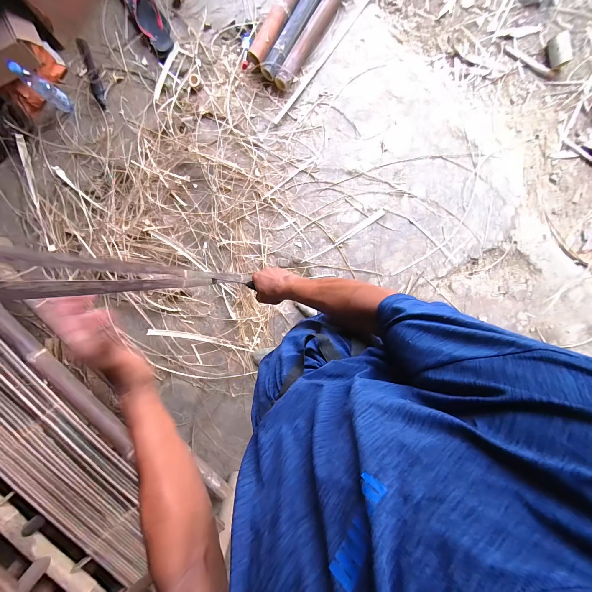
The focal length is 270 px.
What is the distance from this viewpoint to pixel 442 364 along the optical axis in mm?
248

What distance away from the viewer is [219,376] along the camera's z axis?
1.345 m

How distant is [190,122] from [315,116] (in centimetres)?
57.1

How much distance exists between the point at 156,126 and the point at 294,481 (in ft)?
4.784

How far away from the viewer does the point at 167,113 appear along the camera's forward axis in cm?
119.6

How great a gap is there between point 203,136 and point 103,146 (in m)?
0.464

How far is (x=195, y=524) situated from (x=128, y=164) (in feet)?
4.568

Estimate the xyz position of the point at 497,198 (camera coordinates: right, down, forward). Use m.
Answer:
(0.925, -0.448, 1.221)

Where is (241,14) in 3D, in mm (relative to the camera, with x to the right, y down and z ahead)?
(-235, -1221, 1157)

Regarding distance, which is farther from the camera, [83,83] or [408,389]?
[83,83]

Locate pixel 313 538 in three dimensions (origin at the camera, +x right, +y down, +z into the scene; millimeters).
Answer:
(13, 182, 200)

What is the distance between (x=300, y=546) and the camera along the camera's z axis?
19.9 cm

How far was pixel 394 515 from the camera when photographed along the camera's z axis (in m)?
0.168

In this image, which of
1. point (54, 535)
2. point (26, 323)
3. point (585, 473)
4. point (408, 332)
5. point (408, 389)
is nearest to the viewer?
point (585, 473)

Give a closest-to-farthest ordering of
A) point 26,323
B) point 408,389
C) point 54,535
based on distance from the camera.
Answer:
point 408,389 → point 26,323 → point 54,535

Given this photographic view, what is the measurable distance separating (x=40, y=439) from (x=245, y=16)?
6.457 ft

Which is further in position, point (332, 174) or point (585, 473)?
point (332, 174)

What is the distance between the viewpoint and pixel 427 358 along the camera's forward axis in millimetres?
261

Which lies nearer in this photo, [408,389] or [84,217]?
[408,389]

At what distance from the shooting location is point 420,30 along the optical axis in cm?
119.8

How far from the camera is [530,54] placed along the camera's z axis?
3.852 feet

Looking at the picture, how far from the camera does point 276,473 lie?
0.923 feet

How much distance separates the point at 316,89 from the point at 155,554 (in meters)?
1.533
